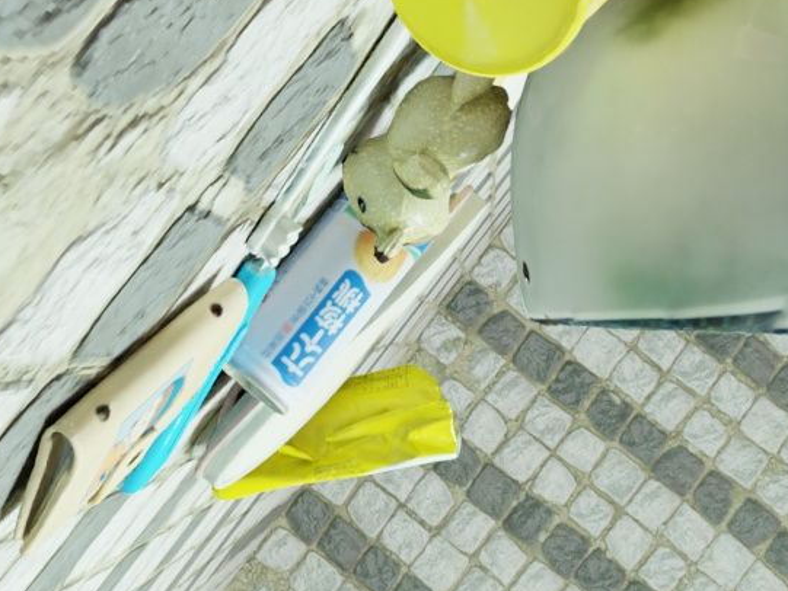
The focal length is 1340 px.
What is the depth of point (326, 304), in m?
0.661
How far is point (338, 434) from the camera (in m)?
0.890
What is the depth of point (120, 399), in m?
0.535
